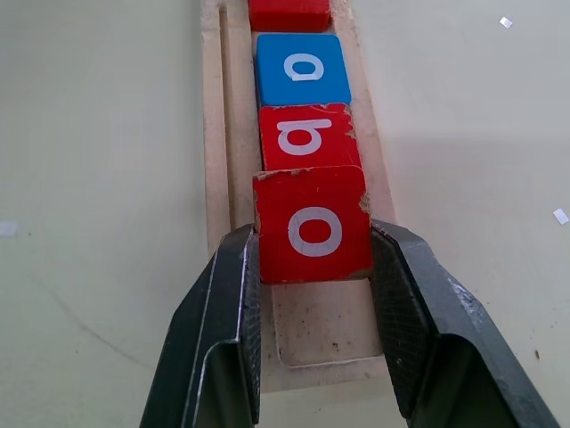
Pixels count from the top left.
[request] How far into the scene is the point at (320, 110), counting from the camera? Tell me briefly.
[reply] The distance between the lens and the point at (320, 110) is 11.7 centimetres.
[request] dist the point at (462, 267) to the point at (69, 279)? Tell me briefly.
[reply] The point at (462, 267) and the point at (69, 279) are 13.8 centimetres apart.
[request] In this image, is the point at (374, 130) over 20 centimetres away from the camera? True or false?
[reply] false
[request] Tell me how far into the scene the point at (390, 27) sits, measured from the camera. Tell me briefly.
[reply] From the viewpoint of this photo, the point at (390, 27) is 16.3 centimetres away.
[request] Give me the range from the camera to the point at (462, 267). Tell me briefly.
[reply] The distance from the camera to the point at (462, 267) is 12.8 centimetres.
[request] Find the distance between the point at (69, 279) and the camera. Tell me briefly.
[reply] The point at (69, 279) lies at roughly 11.7 centimetres from the camera.
